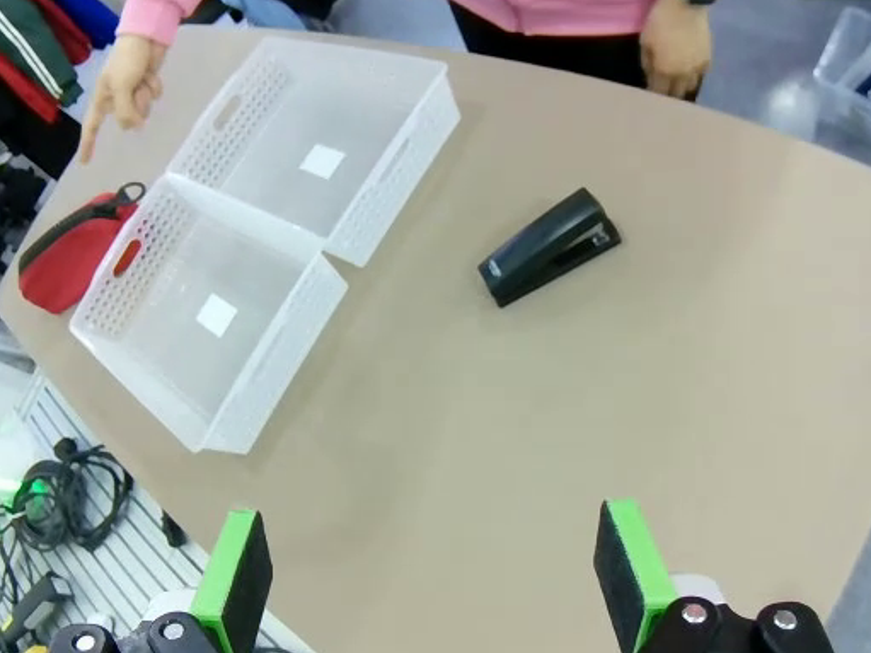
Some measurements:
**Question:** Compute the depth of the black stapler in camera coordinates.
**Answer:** 0.473 m

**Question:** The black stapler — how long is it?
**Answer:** 0.110 m

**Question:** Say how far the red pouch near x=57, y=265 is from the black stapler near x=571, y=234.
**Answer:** 0.668 m

